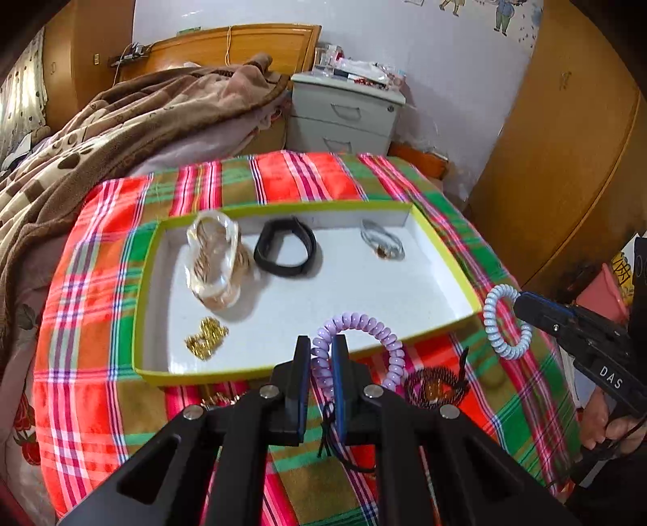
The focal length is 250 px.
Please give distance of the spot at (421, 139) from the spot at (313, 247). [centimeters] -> Roughly 112.6 cm in a straight line.
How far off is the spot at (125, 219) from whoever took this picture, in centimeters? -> Depth: 23.0 cm.
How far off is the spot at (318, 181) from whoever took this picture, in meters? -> About 0.322 m from the camera.
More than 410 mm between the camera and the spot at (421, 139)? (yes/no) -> yes
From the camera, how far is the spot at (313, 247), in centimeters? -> Its depth is about 22.3 cm.
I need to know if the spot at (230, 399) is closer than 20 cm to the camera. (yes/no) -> yes
